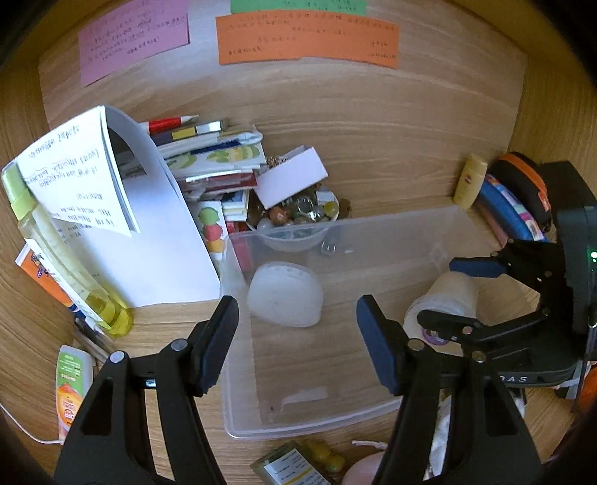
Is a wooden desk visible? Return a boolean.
True
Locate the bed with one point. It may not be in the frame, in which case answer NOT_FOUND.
NOT_FOUND
